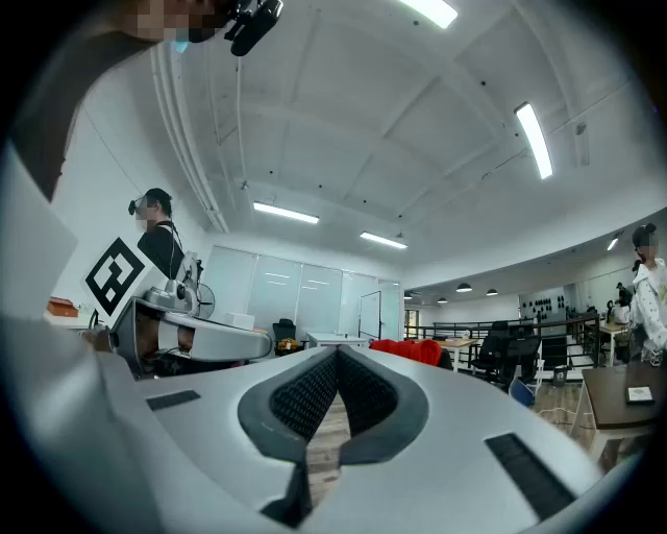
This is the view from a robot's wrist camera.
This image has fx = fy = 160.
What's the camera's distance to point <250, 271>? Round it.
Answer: 3.5 m
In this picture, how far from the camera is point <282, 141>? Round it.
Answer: 2.3 m
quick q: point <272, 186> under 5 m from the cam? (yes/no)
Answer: Yes
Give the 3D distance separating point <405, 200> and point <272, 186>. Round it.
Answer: 3.1 m
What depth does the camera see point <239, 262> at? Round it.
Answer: 3.5 m
